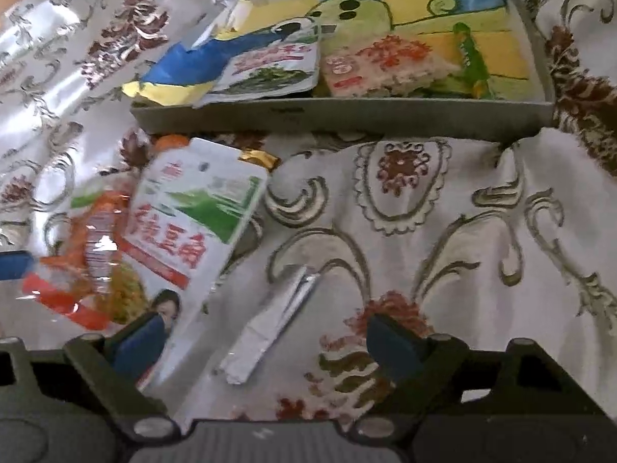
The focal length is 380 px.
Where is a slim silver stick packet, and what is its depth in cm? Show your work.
Location: (271, 331)
Edge pixels: (225, 380), (307, 268)
Apparent size = √((307 - 225)² + (380 - 268)²) = 139 px
Real size ≈ 7.5 cm
Depth = focal length · real size / apparent size = 380 · 7.5 / 139 = 20.5 cm
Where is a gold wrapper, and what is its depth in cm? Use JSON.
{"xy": [258, 158], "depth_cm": 26.0}
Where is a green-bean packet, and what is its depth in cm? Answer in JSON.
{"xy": [271, 69], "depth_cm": 29.7}
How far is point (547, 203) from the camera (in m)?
0.172
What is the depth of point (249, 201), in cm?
22.8
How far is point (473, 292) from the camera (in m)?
0.159
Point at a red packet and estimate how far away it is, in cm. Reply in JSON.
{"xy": [383, 69], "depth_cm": 25.1}
